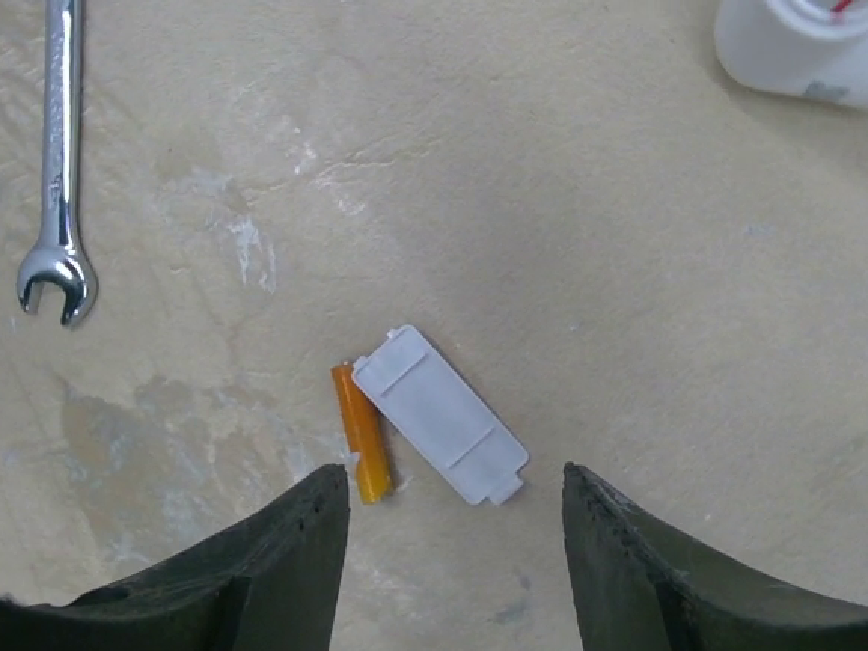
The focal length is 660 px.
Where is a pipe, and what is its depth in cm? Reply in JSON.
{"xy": [867, 39], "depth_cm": 15.3}
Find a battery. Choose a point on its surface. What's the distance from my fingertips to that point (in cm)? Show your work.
Where the fingertips would meet: at (454, 480), depth ≈ 14.8 cm
Battery: at (362, 433), depth ≈ 19.7 cm
Ahead = object depth − fingertip depth = 19.7 − 14.8 = 4.9 cm
Right of the fingertips ≈ -2.8 cm
Down from the fingertips ≈ -0.6 cm
Distance = √(ahead² + right² + down²) = √(4.9² + (-2.8)² + (-0.6)²) = 5.7 cm
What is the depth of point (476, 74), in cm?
19.4
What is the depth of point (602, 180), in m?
0.194
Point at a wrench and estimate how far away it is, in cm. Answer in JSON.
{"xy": [62, 160], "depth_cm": 20.2}
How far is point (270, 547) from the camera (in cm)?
9.1
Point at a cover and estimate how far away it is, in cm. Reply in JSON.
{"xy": [440, 413], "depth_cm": 19.6}
